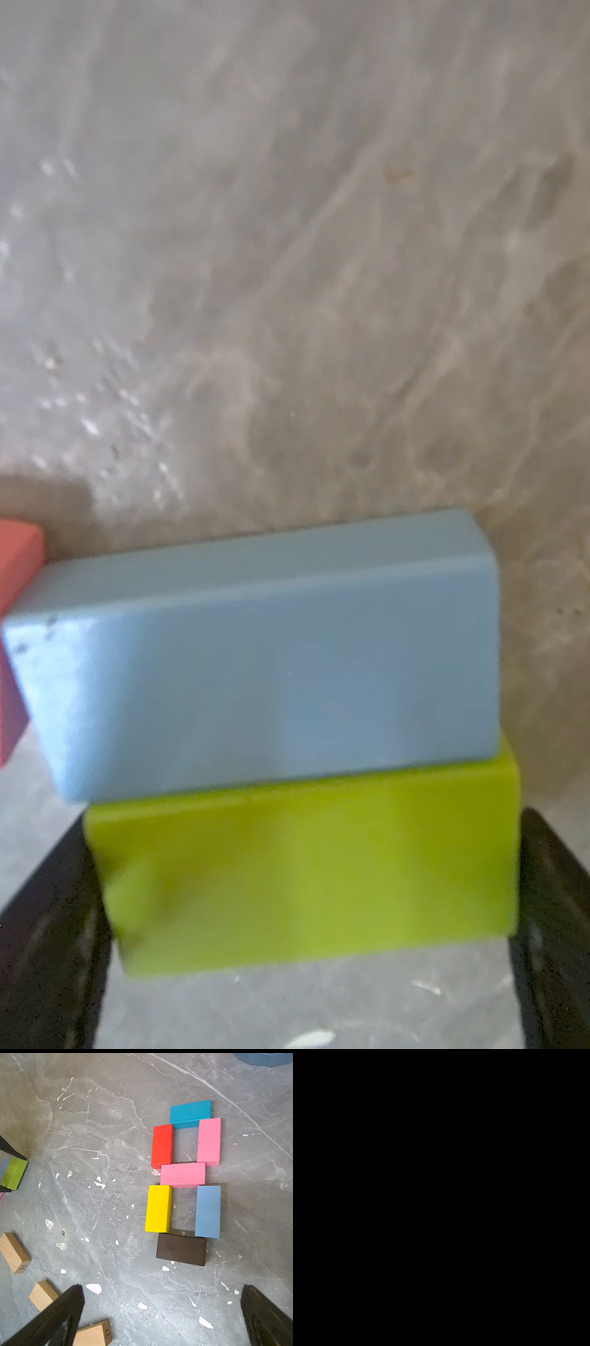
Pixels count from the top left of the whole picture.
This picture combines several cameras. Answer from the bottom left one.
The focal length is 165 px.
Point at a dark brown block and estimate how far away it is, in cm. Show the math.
Position in the image: (181, 1249)
Edge pixels: (157, 1246), (205, 1252)
Size in the image = √((205 − 157)² + (1252 − 1246)²) = 48 px
True size ≈ 5.8 cm
Depth = focal length × true size ÷ size in the image = 165 × 5.8 ÷ 48 = 19.9 cm
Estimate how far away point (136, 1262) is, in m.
0.23
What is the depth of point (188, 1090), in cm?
26.6
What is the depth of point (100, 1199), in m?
0.27
